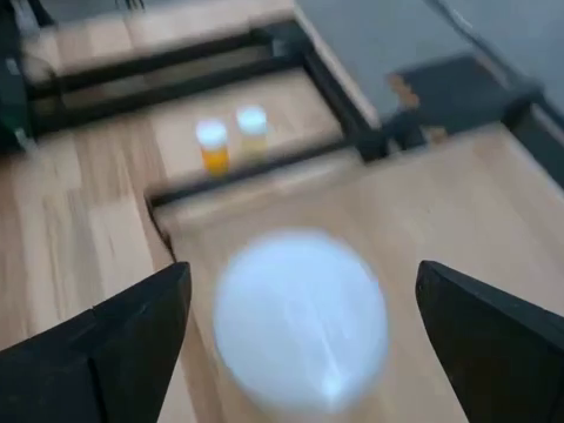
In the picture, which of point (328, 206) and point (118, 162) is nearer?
point (328, 206)

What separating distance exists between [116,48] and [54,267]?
0.937 ft

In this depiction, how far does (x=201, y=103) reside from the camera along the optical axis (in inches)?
16.59

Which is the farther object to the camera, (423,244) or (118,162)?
(118,162)

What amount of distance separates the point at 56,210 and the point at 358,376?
34.3 centimetres

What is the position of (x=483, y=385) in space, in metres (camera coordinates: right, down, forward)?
(0.041, 0.036, 0.080)

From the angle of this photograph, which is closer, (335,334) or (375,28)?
(335,334)

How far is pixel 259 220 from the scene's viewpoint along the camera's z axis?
18.6 cm

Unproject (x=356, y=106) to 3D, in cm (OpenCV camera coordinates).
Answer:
(7.6, -10.8, 39.5)

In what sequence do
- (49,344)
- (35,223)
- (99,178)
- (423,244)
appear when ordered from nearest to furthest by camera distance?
1. (49,344)
2. (423,244)
3. (35,223)
4. (99,178)

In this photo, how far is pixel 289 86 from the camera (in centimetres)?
44.0

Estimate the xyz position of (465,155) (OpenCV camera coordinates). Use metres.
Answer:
(0.100, -0.031, 0.212)

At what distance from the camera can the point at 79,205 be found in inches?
13.79

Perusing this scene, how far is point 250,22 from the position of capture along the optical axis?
0.461m

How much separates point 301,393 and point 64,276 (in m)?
0.294

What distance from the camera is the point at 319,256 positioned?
11.0 cm

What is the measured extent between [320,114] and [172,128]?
0.160 meters

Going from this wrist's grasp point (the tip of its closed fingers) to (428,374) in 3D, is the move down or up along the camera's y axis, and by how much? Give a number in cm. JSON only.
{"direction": "down", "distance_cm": 4.6}

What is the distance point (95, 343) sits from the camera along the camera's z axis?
0.060 m

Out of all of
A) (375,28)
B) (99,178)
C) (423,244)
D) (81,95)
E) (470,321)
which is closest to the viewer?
(470,321)

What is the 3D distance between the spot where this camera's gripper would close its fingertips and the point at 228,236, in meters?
0.078

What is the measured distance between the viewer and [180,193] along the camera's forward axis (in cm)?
15.6

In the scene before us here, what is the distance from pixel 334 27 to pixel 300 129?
1710 millimetres

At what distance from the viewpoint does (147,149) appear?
1.268 ft

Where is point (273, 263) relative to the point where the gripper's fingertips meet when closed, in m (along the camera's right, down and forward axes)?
(-0.009, -0.004, -0.001)

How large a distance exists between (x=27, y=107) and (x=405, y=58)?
1756 millimetres

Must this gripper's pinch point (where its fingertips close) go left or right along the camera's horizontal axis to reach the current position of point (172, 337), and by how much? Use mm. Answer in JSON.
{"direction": "left", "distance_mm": 33}
